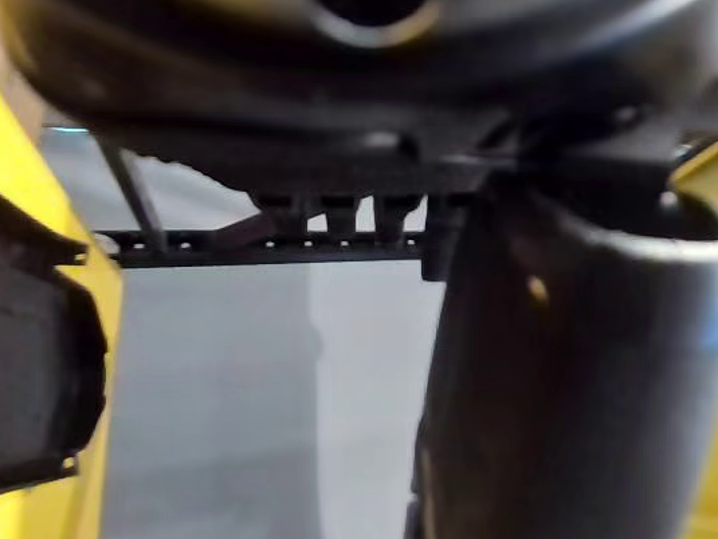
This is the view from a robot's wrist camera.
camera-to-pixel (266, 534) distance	0.554 metres
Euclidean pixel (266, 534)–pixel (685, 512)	0.628 metres
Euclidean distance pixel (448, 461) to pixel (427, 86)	0.058 metres
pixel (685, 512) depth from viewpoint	0.050 metres
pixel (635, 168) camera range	0.052 metres
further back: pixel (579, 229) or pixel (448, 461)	pixel (448, 461)
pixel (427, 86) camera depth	0.049 metres
